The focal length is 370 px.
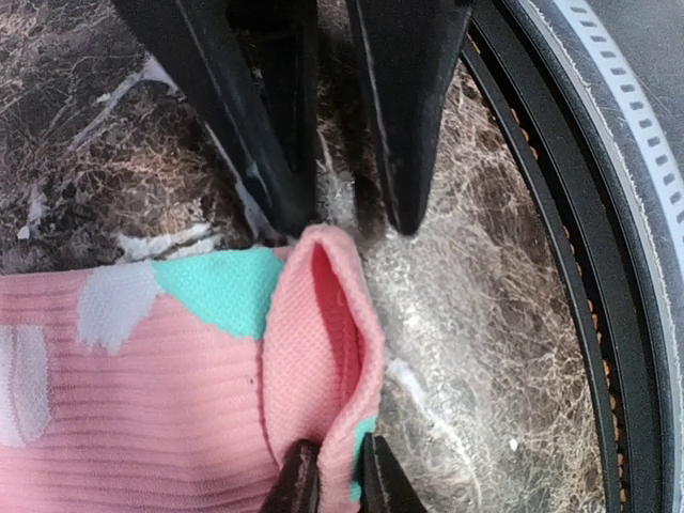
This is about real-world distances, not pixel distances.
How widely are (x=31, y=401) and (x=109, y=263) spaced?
0.170ft

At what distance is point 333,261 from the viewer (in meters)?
0.087

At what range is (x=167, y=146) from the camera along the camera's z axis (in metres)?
0.106

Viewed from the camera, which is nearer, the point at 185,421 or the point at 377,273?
the point at 185,421

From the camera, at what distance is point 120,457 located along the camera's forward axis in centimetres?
8.2

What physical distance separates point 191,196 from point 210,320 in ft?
0.129

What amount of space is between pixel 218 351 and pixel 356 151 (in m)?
0.073

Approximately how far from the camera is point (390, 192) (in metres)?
0.081

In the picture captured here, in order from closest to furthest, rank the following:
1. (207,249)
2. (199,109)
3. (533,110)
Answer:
(199,109), (207,249), (533,110)

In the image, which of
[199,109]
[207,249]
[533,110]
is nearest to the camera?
[199,109]

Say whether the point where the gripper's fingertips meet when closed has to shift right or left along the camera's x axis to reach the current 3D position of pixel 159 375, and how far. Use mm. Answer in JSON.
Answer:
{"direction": "left", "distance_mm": 49}

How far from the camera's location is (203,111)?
78 mm

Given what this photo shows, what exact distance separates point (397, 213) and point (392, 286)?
0.104ft

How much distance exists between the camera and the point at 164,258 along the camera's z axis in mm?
101

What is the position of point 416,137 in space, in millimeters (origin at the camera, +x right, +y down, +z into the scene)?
(17, -24, 69)

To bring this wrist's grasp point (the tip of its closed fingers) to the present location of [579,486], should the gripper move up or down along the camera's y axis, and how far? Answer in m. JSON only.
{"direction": "down", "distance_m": 0.042}

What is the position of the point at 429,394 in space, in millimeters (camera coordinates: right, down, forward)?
(30, 43, 106)

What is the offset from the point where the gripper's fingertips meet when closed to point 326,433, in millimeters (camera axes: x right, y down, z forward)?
(-4, -9, -5)

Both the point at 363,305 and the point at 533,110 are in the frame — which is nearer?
the point at 363,305

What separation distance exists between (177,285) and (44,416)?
0.207 ft

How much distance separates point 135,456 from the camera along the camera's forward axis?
3.26 inches

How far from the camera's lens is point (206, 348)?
8.9 centimetres

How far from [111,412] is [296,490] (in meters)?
0.058

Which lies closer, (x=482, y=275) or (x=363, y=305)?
(x=363, y=305)

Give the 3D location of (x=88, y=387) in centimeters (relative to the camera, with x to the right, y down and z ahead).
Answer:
(-7.0, 3.7, 8.4)

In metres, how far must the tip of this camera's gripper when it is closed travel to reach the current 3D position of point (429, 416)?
0.031

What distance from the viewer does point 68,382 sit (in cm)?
8.4
